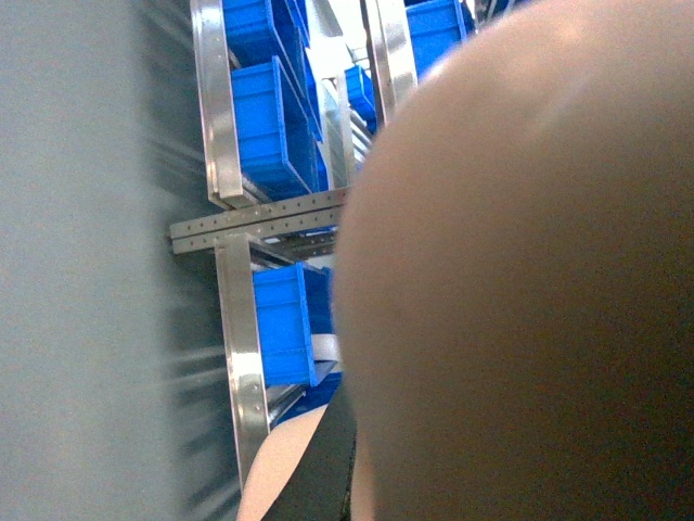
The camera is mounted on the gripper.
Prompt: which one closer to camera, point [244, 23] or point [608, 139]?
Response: Point [608, 139] is nearer.

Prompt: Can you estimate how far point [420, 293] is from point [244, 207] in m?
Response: My estimate is 1.39 m.

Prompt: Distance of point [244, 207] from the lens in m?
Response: The camera is 1.37 m from point [244, 207].

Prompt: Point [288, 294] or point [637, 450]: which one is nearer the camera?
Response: Point [637, 450], I think.

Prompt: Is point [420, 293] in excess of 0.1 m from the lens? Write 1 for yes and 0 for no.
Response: 0

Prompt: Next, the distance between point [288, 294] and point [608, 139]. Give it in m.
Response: The distance is about 1.21 m.

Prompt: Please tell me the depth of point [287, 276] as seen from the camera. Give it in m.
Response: 1.23 m or so.

